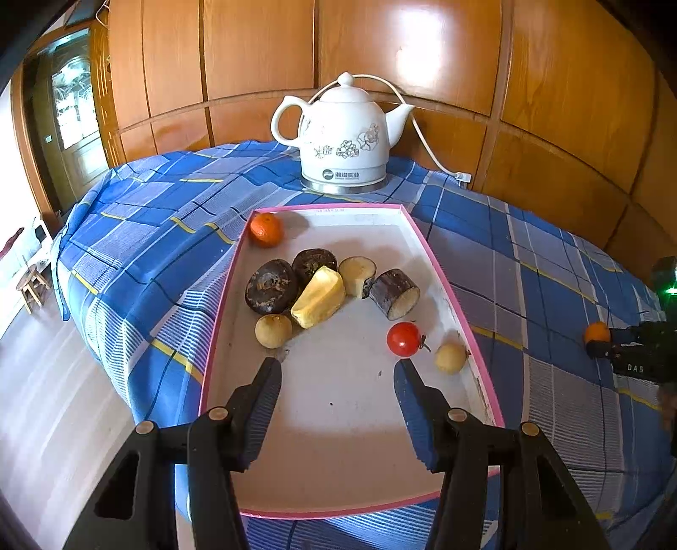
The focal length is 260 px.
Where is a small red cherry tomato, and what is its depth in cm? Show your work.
Pixel: (405, 340)
Edges: (390, 349), (418, 328)
Size in the image = sqrt((418 - 390)^2 + (349 - 328)^2) = 35 px
Physical size ≈ 2.6 cm
Distance from the camera = focal length * physical size / size in the image = 260 * 2.6 / 35 = 19.3 cm
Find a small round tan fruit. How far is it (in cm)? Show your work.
Pixel: (273, 329)
Edges: (254, 331), (292, 331)
Size in the image = 292 - 254 = 38 px
Physical size ≈ 2.8 cm
Distance from the camera = focal length * physical size / size in the image = 260 * 2.8 / 38 = 19.2 cm
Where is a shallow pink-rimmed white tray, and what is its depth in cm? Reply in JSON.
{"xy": [337, 451], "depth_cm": 14.4}
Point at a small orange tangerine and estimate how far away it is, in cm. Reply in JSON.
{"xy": [266, 229], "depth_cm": 26.5}
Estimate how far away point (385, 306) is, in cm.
20.1
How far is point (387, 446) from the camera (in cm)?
14.6
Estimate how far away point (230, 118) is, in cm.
57.5
